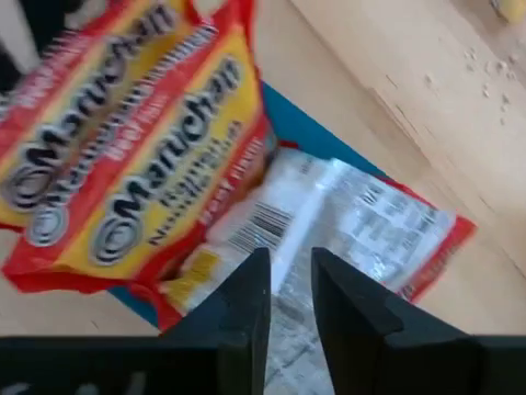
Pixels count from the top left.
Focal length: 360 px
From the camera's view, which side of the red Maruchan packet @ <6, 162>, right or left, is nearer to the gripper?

Right.

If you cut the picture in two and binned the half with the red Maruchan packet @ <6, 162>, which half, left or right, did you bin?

Left.

